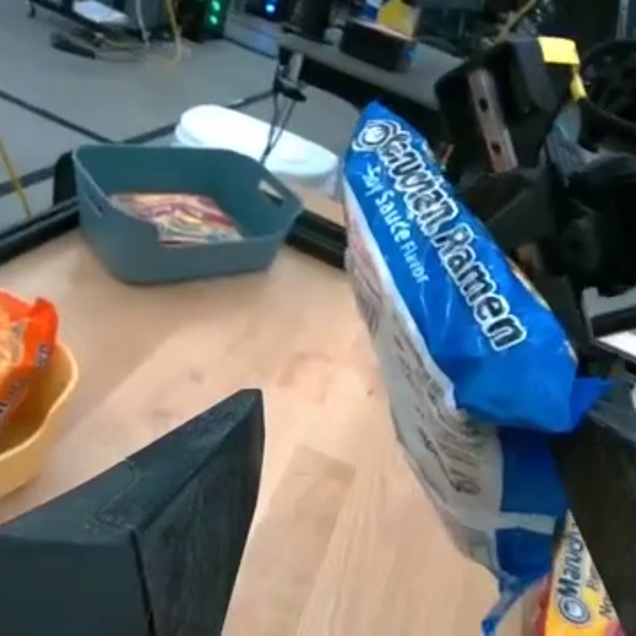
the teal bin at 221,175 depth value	648 millimeters
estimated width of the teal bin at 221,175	210 millimeters
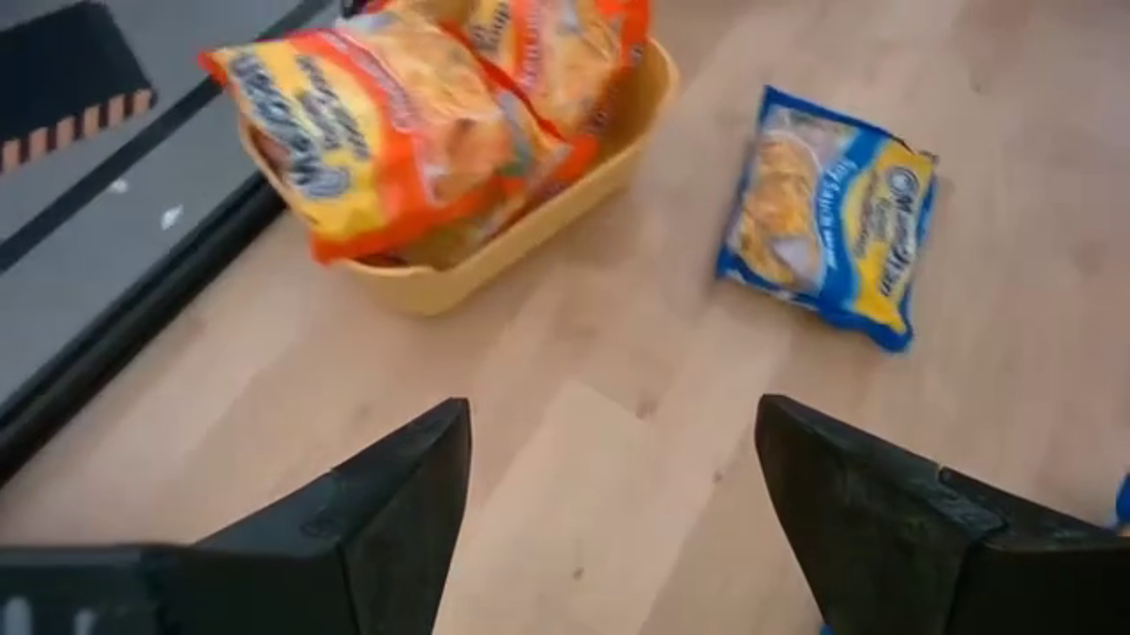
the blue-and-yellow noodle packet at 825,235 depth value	314 millimeters
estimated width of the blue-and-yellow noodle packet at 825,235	110 millimeters
